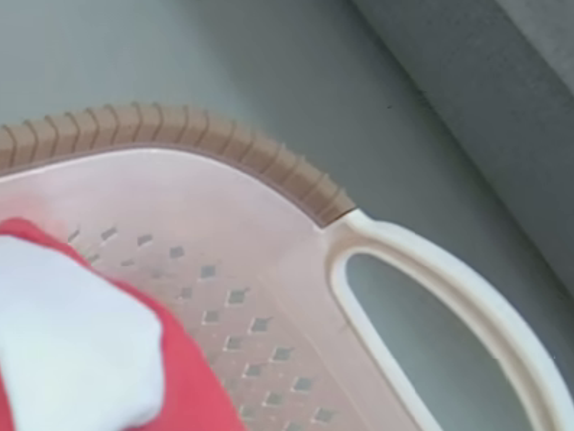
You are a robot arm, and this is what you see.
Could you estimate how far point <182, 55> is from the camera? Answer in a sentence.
The camera is separated from point <182, 55> by 454 millimetres.
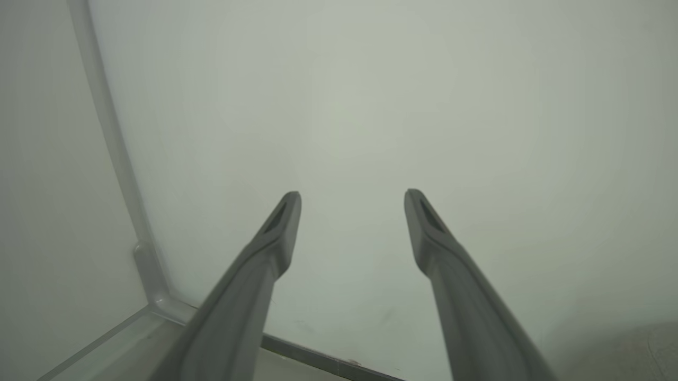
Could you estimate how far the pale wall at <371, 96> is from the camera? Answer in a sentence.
The camera is separated from the pale wall at <371, 96> by 337 millimetres.
